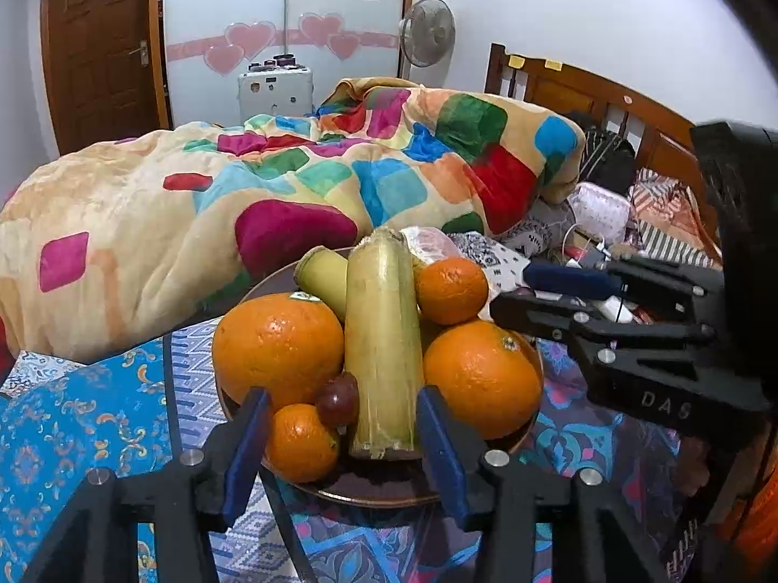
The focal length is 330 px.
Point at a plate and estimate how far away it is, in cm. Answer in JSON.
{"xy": [367, 484], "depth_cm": 13.2}
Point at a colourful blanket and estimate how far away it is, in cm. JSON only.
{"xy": [111, 247], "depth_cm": 34.8}
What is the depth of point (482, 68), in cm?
126.8
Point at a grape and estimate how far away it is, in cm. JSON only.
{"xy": [337, 403], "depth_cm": 12.6}
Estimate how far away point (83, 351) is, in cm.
32.1
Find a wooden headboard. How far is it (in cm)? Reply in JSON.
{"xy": [553, 85], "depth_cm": 94.7}
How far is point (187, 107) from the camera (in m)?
1.45
